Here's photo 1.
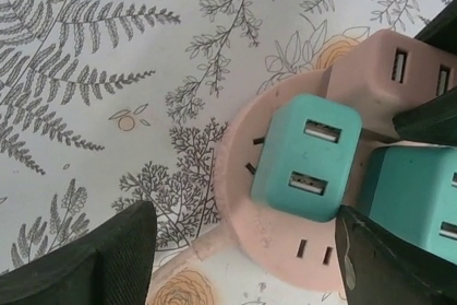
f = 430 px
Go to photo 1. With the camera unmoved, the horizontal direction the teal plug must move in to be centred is left.
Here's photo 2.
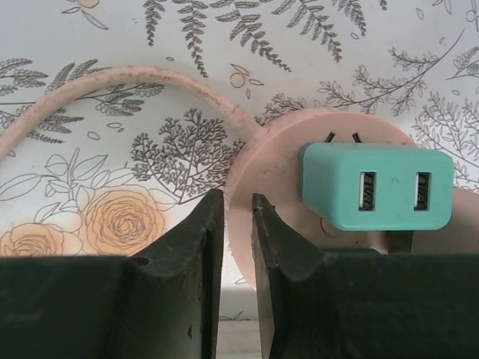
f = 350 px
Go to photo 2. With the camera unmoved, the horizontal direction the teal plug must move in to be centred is left.
